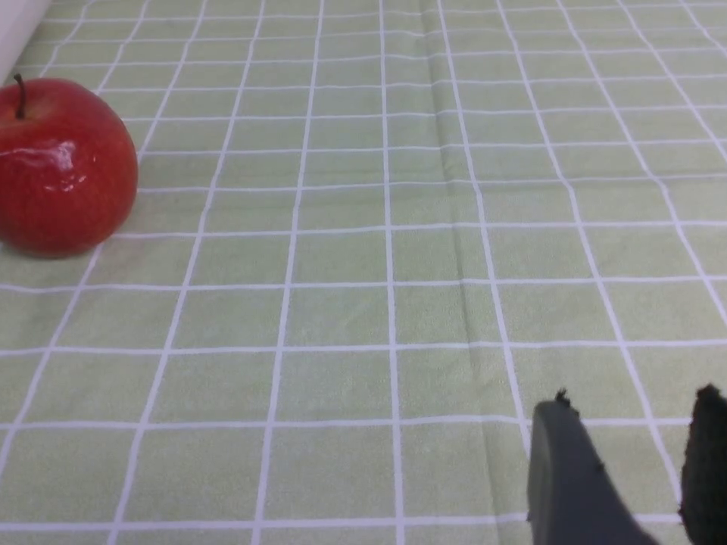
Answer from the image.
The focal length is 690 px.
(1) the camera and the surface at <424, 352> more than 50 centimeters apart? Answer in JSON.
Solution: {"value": false}
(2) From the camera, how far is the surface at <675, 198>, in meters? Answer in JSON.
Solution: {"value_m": 0.349}
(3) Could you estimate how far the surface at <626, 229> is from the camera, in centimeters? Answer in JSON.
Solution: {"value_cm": 33.2}
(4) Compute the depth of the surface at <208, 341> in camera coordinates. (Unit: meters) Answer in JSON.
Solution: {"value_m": 0.290}
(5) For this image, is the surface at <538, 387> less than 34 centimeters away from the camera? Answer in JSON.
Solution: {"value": true}
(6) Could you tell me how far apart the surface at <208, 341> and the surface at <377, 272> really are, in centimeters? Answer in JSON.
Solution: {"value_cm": 8.2}
